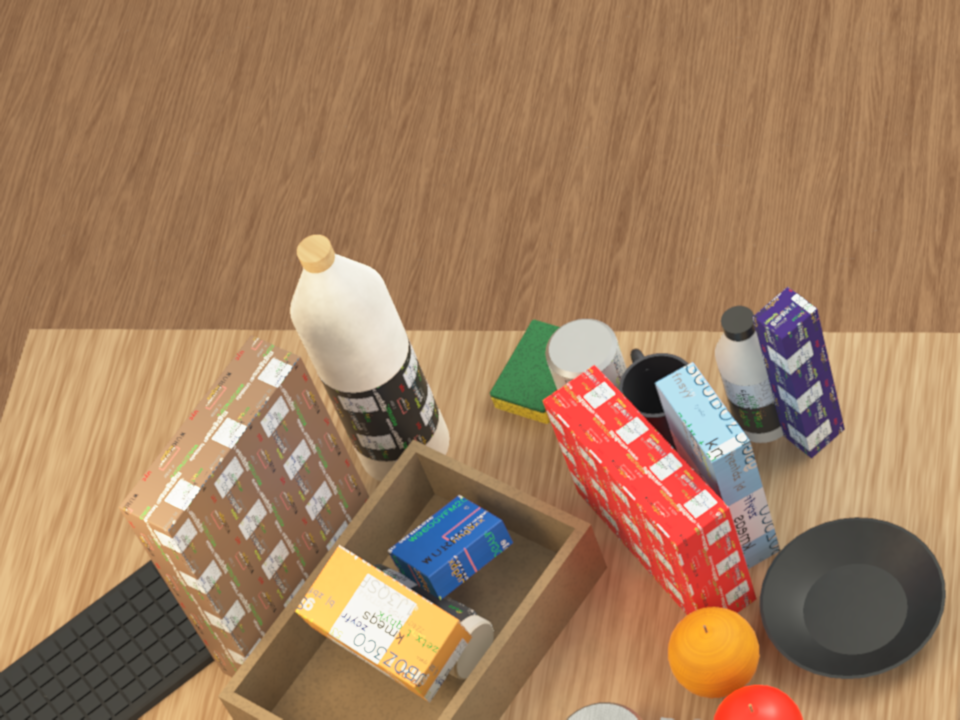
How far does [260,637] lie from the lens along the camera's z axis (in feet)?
8.081

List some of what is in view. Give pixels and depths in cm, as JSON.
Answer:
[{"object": "bottle", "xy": [364, 358], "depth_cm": 245.5}, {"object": "box", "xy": [799, 371], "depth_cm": 242.3}]

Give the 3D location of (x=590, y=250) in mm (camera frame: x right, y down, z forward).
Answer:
(148, -147, 3730)

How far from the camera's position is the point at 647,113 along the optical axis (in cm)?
384.6

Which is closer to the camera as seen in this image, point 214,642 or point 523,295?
point 214,642

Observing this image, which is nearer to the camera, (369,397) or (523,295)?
(369,397)

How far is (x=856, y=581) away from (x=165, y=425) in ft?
2.333

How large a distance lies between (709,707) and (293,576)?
387 mm

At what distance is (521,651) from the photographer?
243.0cm

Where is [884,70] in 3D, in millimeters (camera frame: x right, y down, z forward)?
(552, -395, 3791)

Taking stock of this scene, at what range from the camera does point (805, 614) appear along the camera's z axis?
7.965ft

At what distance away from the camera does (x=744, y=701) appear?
7.603 feet

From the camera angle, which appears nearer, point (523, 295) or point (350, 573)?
point (350, 573)

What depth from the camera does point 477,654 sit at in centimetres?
245.5

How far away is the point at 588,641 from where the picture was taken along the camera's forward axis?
2468 millimetres

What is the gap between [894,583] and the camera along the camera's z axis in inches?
95.47

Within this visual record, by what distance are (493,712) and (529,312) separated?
51.94 inches

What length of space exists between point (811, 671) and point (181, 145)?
188.5 cm
